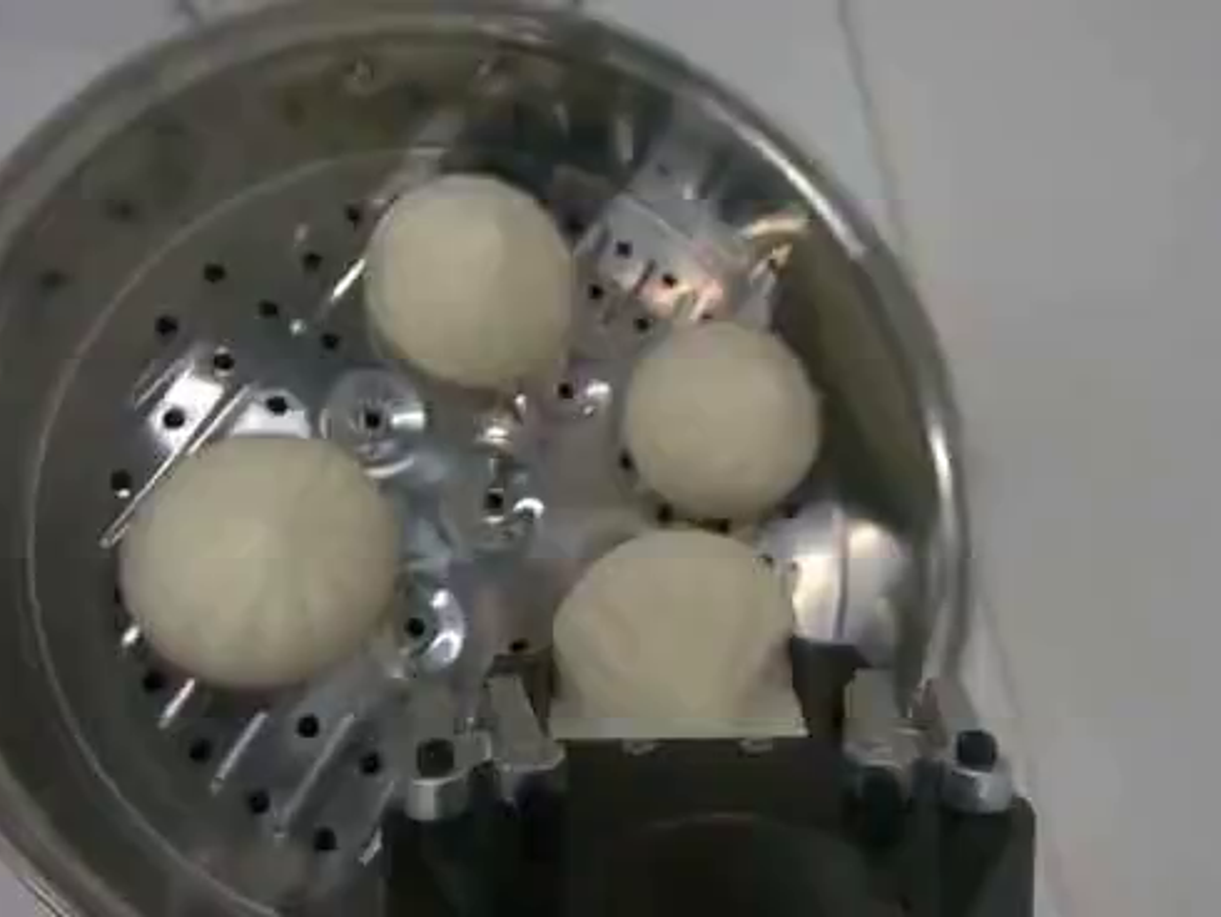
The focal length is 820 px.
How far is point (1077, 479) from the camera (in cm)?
48.6
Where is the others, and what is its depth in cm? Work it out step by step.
Location: (257, 559)
Opposite edges: (259, 437), (259, 688)
Size in the image = 688 - 437 = 251 px
Real size ≈ 6.9 cm
Distance = focal length * real size / size in the image = 820 * 6.9 / 251 = 22.5 cm
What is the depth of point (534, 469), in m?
0.30
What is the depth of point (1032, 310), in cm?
49.8
